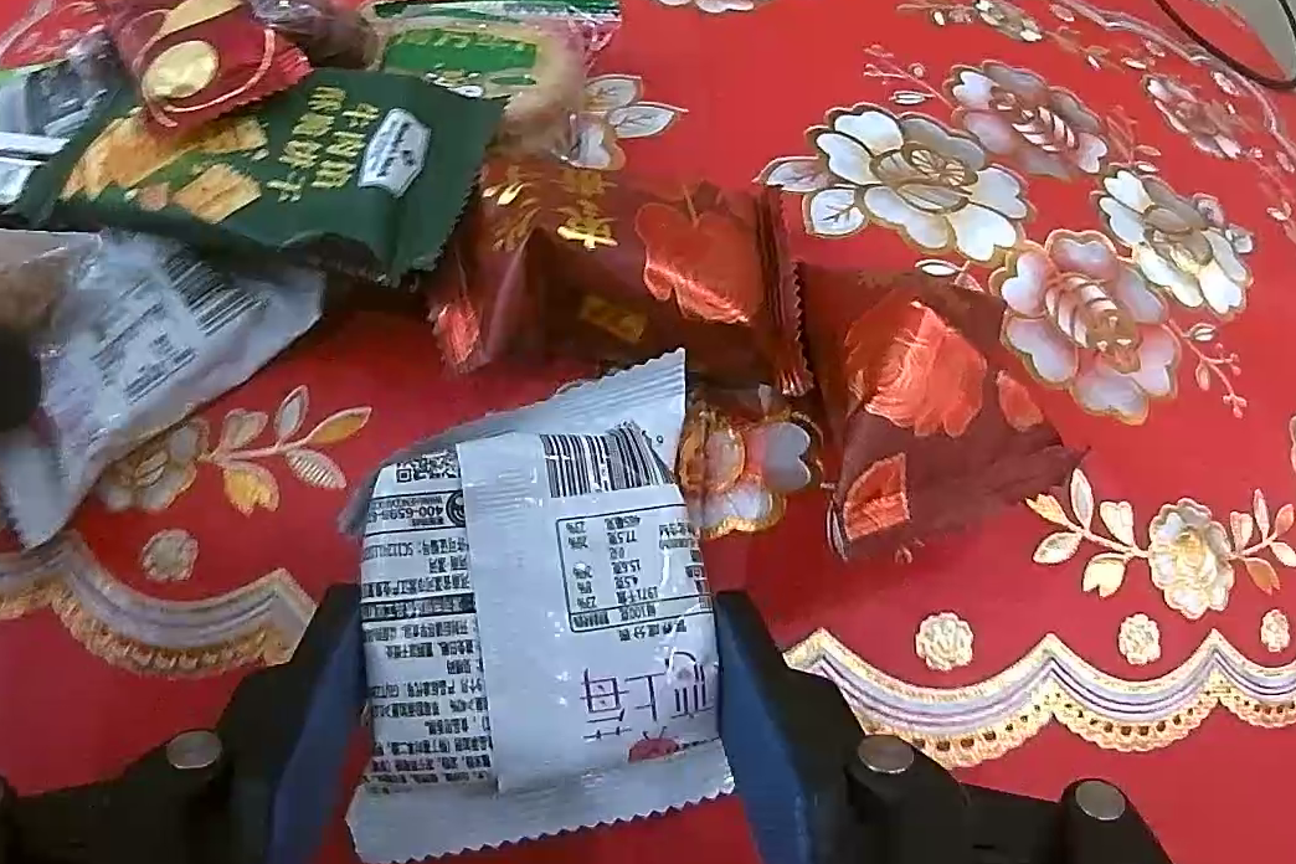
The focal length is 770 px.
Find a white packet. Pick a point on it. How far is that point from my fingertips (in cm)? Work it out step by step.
Where the fingertips would meet: pixel (542, 636), depth ≈ 12.9 cm
White packet: pixel (541, 675), depth ≈ 10.5 cm
Forward = object depth − fingertip depth = 10.5 − 12.9 = -2.4 cm
Right of the fingertips ≈ 0.0 cm
Down from the fingertips ≈ -0.1 cm
Total distance = √(forward² + right² + down²) = √((-2.4)² + 0.0² + (-0.1)²) = 2.4 cm
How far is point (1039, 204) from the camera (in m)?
0.168
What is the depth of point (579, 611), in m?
0.108
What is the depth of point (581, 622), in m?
0.107
